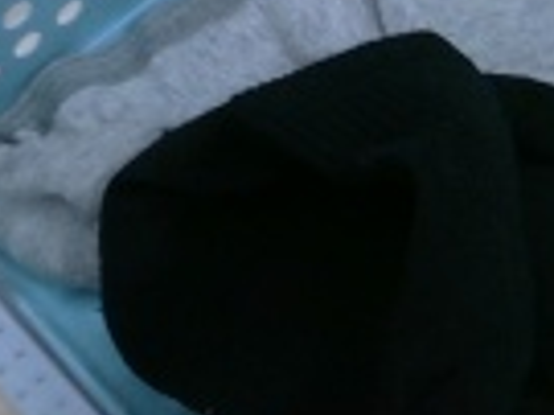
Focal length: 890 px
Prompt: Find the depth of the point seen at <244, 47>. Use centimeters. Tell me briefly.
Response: Approximately 26.8 centimeters.

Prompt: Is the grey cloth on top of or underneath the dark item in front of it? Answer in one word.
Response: Underneath

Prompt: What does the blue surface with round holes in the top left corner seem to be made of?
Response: Plastic

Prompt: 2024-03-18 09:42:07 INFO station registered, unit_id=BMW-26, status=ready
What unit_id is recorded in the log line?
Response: BMW-26

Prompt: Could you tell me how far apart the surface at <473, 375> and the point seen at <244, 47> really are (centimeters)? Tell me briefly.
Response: approx 13.4 centimeters

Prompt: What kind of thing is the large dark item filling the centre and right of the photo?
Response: A piece of black fabric

